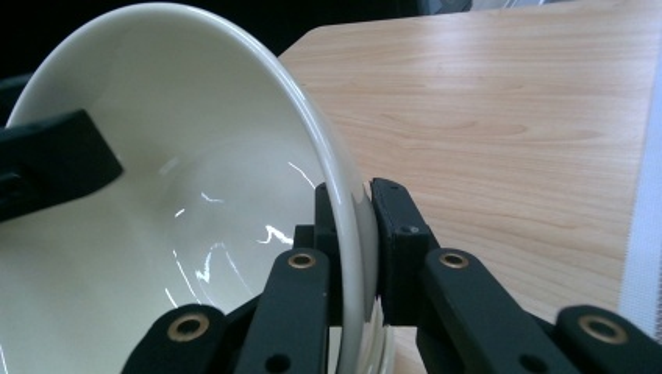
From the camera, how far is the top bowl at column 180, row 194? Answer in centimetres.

About 17.9 centimetres

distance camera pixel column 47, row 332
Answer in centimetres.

About 14.8 centimetres

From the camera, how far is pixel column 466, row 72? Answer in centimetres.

About 37.2 centimetres

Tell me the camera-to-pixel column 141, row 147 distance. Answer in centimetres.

About 16.9 centimetres

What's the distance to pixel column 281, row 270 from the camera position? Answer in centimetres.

About 6.8 centimetres

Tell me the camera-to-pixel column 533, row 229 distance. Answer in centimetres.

About 22.1 centimetres

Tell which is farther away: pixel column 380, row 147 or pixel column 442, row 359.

Pixel column 380, row 147

